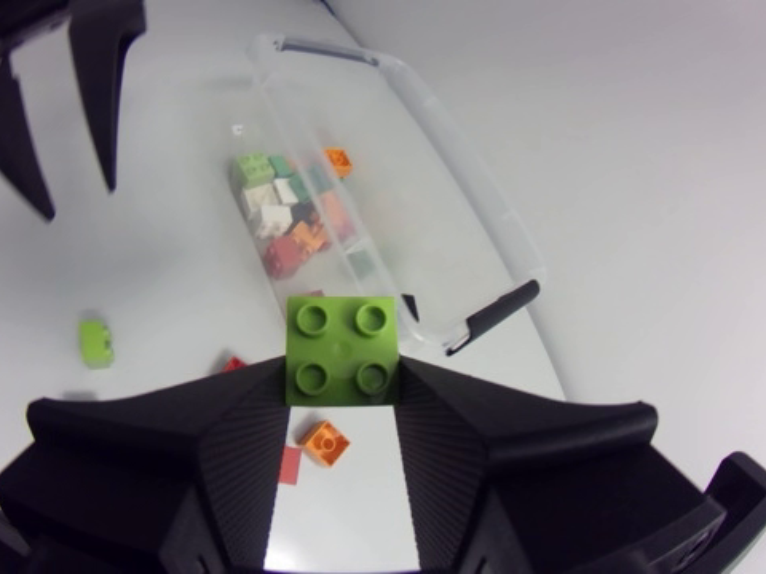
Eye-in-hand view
How distant is the lime-on-blue brick @ (254, 166) from the container @ (406, 230)?
(a) 15 inches
(b) 7 inches
(b) 7 inches
Does the green brick @ (342, 327) measure less than 3 inches from side to side?
(a) No
(b) Yes
(b) Yes
